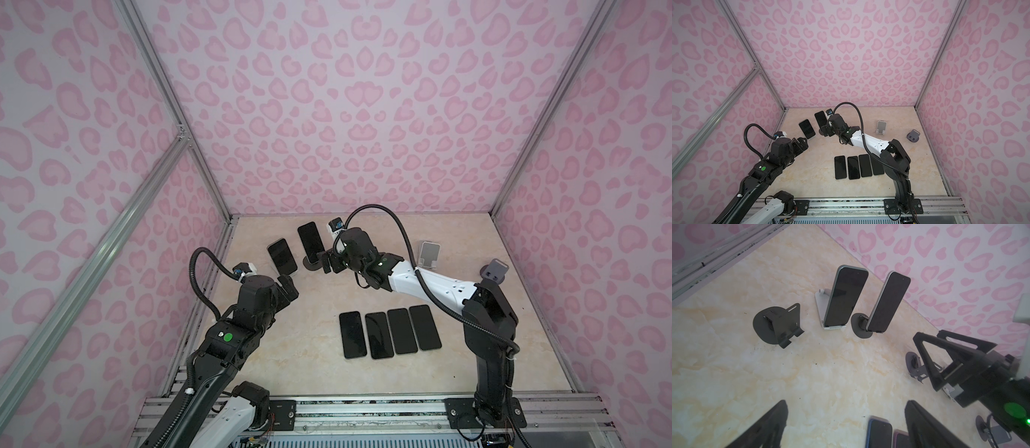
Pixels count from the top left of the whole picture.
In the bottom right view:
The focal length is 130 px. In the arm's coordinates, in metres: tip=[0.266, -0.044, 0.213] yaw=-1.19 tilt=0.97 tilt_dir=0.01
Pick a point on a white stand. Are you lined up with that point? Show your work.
White stand: at (820, 309)
Spot straight below the gripper: (798, 400)
Error right in the image ≈ 0.027 m
Error up in the image ≈ 0.210 m
Image right, in the arm's axes = (cos(yaw), sin(yaw)) = (cos(-1.19), sin(-1.19)) = (0.372, -0.928)
Image up, in the arm's axes = (-sin(yaw), cos(yaw)) = (0.928, 0.372)
Move = error right · image right + error up · image up = 0.027 · (0.372, -0.928) + 0.210 · (0.928, 0.372) = (0.205, 0.053) m
Goal = tip + move = (0.266, -0.044) + (0.205, 0.053) = (0.471, 0.009) m
Distance to move = √(0.205² + 0.053²) = 0.212 m
Lined up (within 0.02 m)? 0.212 ≥ 0.02, so no
